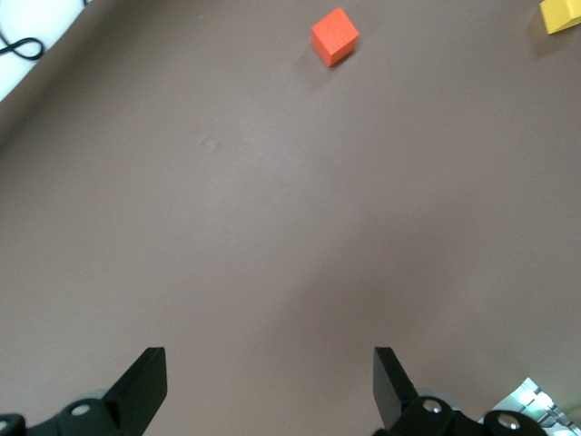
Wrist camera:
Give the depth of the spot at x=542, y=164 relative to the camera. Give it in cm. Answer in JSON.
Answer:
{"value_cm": 55.1}
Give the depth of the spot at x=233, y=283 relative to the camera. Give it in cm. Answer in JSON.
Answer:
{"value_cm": 57.2}
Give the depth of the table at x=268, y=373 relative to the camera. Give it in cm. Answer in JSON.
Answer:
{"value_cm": 58.3}
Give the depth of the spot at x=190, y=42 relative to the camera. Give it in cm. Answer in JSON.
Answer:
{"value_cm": 54.3}
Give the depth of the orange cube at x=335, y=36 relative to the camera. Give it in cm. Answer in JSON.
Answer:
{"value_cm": 49.8}
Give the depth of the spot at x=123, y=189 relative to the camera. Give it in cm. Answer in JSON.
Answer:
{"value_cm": 56.2}
